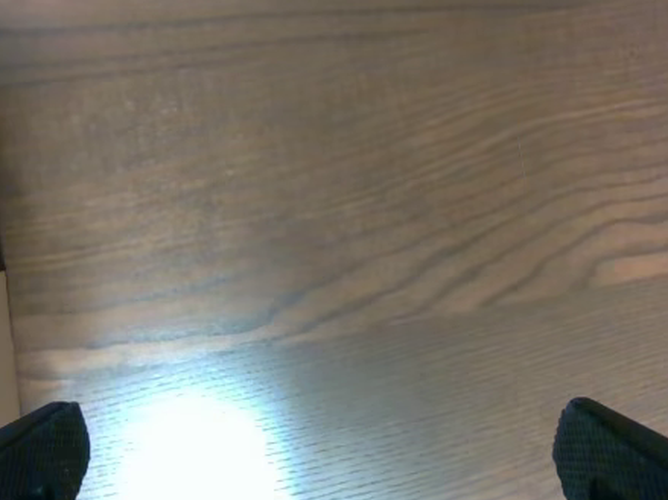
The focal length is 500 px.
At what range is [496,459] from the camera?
0.357m

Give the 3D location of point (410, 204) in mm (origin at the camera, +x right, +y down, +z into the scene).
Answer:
(51, -31, 337)

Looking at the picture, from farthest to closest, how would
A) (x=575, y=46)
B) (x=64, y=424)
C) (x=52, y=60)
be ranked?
(x=575, y=46) → (x=52, y=60) → (x=64, y=424)

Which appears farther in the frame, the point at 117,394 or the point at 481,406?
the point at 481,406

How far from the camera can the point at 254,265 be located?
330mm

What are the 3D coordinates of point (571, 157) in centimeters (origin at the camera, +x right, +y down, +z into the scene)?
(16.4, -6.4, 34.6)

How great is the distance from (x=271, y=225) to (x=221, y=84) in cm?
9.7

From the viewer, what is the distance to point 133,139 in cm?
31.7

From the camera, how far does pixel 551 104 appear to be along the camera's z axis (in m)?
0.342

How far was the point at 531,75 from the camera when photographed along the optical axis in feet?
1.112

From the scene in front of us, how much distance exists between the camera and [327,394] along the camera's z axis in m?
0.341

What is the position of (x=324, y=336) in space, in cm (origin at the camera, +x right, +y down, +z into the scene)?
(-0.6, 5.9, 33.8)

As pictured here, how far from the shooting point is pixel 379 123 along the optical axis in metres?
0.331

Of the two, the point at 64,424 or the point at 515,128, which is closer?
the point at 64,424

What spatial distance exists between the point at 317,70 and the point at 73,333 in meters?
0.238

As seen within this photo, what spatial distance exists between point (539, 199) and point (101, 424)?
33.8 cm

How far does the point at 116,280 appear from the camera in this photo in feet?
1.056

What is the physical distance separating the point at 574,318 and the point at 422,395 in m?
0.122

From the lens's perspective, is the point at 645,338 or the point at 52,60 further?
the point at 645,338

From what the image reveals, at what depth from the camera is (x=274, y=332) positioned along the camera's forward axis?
33.4 cm

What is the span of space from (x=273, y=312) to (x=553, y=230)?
0.664ft

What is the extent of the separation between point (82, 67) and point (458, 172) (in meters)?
0.255

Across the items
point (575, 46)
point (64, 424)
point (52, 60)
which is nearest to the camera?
point (64, 424)
